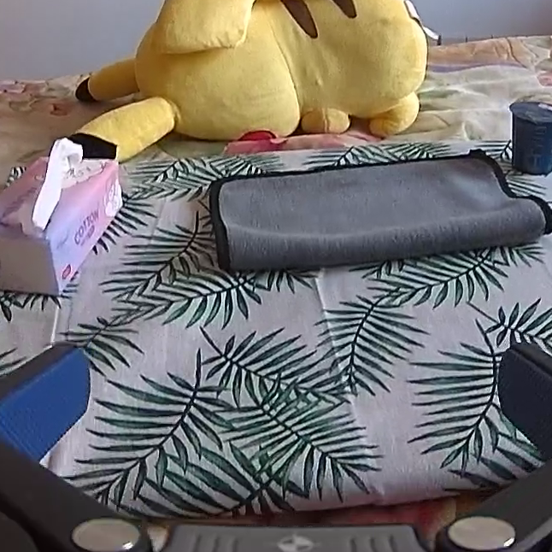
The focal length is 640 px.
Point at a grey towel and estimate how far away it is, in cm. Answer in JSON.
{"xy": [374, 213], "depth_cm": 56.6}
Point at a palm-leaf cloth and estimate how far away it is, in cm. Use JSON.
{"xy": [293, 362], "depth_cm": 40.7}
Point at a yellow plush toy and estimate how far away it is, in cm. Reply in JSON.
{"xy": [284, 63], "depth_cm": 78.5}
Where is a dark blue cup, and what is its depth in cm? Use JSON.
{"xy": [538, 138], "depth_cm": 63.9}
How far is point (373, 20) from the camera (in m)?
0.786
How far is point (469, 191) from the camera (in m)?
0.599
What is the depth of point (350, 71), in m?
0.795
